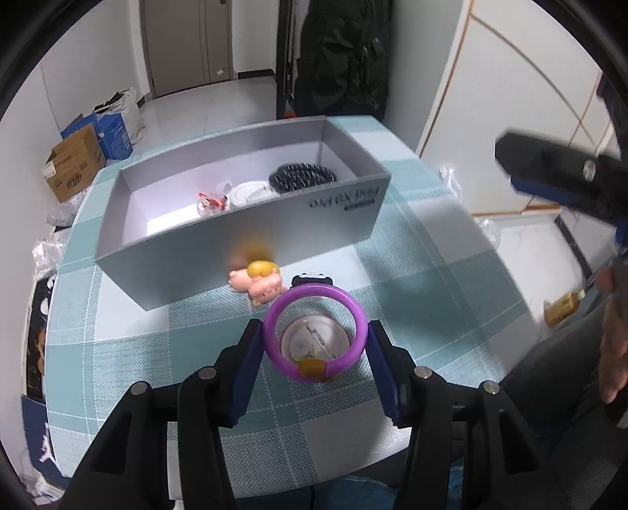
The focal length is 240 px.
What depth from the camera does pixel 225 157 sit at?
177mm

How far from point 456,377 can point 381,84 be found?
51.5 centimetres

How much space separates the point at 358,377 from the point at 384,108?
554 millimetres

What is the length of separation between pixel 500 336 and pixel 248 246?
19.9 centimetres

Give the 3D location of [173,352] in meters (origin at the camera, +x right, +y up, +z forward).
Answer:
(-0.089, -0.054, 0.129)

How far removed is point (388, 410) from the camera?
0.226ft

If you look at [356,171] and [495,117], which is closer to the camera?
[356,171]

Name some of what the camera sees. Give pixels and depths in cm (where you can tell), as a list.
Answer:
- black bead bracelet (302, 177)
- round clear badge (314, 339)
- purple bangle (275, 353)
- white ring (247, 192)
- red trinket (210, 200): 17.9 cm
- bottle (561, 310)

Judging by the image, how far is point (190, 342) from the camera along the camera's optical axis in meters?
0.134

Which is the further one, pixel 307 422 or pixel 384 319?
pixel 384 319

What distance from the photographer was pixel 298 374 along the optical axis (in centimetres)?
10.0

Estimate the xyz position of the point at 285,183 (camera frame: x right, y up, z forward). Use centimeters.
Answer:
(-2.2, 6.7, 18.5)

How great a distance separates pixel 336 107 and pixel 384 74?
0.426ft

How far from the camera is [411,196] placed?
224 millimetres

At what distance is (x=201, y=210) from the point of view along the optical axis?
185 mm

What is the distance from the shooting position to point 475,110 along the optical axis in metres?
0.331

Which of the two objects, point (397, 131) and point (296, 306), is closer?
point (296, 306)

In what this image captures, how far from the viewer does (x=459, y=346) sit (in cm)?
14.2
